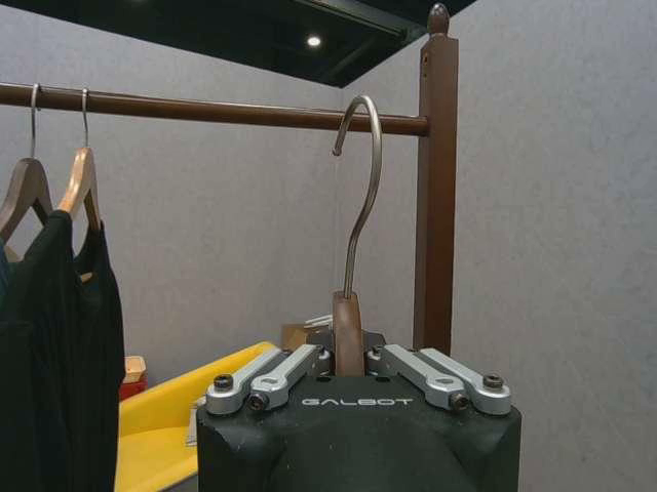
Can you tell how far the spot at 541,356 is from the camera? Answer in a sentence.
Measured from the camera, the spot at 541,356 is 1.215 m away.

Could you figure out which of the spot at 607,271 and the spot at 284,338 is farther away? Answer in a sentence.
Ranking the spot at 607,271 and the spot at 284,338 by depth, the farther comes out as the spot at 284,338.

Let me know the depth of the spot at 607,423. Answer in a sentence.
The depth of the spot at 607,423 is 1.053 m.

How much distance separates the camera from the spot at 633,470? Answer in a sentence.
The picture puts the spot at 633,470 at a depth of 1.001 m.

